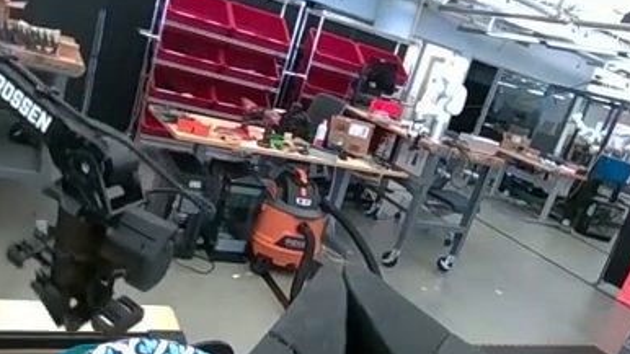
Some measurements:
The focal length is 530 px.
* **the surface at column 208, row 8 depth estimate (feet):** 14.9
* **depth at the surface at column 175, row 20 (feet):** 14.4
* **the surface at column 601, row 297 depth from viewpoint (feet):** 15.5
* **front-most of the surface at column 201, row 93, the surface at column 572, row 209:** surface at column 201, row 93
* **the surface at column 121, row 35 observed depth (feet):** 14.7
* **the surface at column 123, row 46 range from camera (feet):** 14.8
